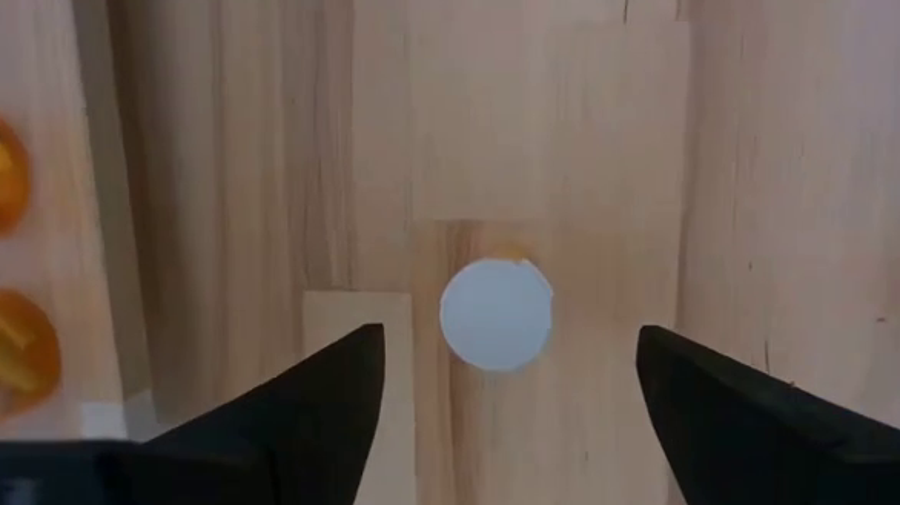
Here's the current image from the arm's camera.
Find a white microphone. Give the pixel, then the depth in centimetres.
No white microphone visible.
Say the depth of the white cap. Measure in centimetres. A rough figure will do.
Roughly 12 centimetres.
